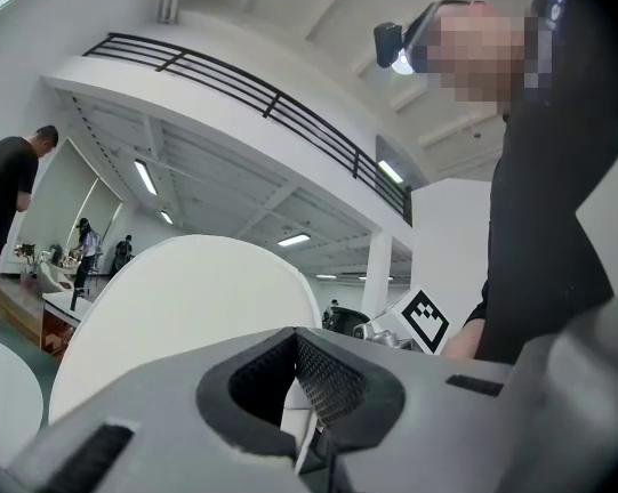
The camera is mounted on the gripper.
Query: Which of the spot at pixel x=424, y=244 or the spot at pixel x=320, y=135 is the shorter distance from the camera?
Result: the spot at pixel x=320, y=135
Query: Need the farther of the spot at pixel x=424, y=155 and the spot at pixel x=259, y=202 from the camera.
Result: the spot at pixel x=424, y=155
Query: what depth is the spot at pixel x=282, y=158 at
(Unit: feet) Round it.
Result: 5 ft
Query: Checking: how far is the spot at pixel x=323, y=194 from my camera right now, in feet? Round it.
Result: 7 ft
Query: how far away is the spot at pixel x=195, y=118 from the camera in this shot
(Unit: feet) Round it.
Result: 4 ft
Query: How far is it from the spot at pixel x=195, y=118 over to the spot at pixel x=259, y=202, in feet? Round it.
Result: 6 ft
